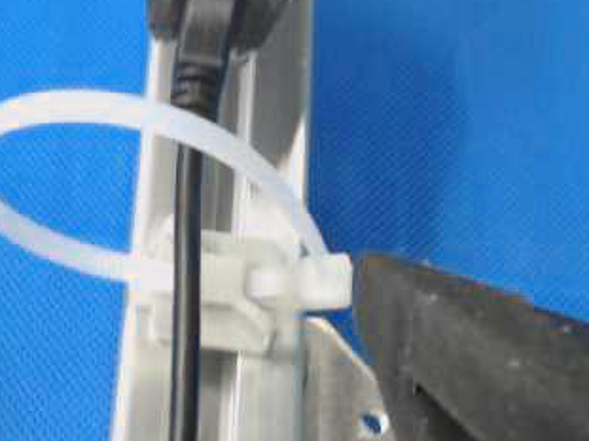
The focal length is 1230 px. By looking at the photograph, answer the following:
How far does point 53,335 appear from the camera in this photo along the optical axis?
8.69 inches

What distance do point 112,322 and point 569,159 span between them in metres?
0.099

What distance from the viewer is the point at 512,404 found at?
104mm

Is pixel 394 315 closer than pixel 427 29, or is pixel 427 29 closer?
pixel 394 315

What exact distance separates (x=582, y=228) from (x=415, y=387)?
11.9cm

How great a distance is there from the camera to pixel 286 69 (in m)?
0.221

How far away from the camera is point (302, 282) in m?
0.192

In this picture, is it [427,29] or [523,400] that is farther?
[427,29]

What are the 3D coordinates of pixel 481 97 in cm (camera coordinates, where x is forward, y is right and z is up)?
(26.0, 3.9, 2.5)

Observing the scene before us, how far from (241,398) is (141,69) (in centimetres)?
8.7

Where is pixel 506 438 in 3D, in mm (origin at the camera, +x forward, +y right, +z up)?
(106, 18, -18)

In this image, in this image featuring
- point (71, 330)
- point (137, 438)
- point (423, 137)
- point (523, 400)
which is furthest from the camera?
point (423, 137)

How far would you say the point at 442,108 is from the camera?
0.845ft

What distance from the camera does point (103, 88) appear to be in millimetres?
247

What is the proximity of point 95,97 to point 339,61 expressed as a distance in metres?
0.116

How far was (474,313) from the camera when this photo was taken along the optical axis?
0.395 feet

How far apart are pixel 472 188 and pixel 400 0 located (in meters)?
0.047

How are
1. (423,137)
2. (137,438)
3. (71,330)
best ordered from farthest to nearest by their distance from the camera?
(423,137)
(71,330)
(137,438)

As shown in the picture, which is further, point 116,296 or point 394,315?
point 116,296

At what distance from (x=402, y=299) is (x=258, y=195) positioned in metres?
0.074

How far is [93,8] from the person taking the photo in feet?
0.838

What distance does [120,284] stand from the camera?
0.228m

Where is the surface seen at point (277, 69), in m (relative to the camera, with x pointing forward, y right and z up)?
(0.221, -0.003, 0.027)
